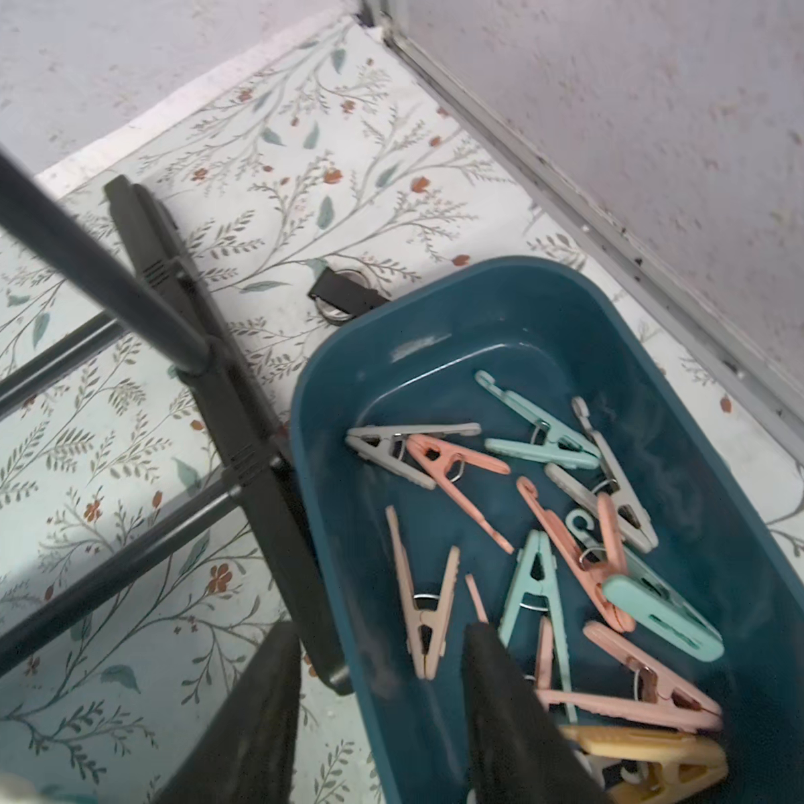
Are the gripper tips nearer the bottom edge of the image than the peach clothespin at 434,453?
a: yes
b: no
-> a
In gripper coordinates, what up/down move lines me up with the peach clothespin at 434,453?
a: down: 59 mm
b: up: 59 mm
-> a
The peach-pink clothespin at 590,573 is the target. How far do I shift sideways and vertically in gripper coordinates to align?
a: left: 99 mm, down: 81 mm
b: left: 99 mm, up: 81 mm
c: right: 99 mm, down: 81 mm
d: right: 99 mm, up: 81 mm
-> c
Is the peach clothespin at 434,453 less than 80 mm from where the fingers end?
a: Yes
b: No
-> b
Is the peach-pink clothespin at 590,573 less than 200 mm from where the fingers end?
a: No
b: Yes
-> b
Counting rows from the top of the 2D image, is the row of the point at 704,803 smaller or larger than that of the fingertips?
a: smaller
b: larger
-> b
